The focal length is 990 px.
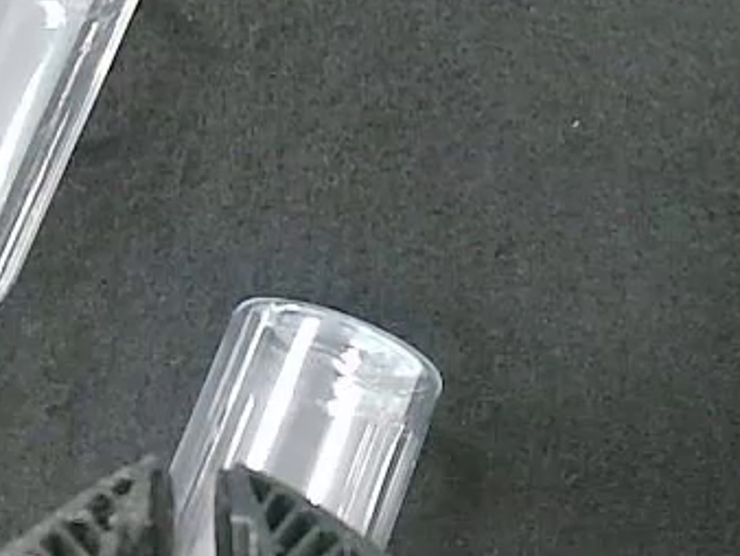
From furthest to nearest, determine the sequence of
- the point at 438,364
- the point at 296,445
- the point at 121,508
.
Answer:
1. the point at 438,364
2. the point at 296,445
3. the point at 121,508

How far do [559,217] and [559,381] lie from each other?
0.119 ft

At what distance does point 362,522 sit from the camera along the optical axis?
0.546 ft

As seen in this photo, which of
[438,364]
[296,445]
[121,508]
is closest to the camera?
[121,508]

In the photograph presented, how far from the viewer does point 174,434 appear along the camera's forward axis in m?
0.195

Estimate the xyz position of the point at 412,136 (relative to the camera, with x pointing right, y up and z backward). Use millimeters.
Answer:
(9, 31, -224)

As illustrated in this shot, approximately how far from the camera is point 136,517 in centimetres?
11.8

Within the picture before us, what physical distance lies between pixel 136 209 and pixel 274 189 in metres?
0.030

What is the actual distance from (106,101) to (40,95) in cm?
2.8

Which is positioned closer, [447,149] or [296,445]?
[296,445]

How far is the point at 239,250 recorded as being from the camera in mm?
210

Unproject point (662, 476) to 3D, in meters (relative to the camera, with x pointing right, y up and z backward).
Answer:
(0.059, -0.040, -0.207)

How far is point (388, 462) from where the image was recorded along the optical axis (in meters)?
0.171

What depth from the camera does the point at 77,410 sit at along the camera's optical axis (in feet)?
0.637

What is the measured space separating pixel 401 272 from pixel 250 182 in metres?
0.038

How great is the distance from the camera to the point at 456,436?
0.668 feet

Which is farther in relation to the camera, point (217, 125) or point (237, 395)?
point (217, 125)

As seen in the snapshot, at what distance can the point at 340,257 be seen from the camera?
213 mm

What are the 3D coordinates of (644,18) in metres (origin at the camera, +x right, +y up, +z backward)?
(0.061, 0.058, -0.241)

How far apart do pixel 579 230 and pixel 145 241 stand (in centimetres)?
9.3

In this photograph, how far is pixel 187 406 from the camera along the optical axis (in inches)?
7.78

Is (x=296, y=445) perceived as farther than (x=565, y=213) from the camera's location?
No

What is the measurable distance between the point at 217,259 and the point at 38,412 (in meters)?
0.049
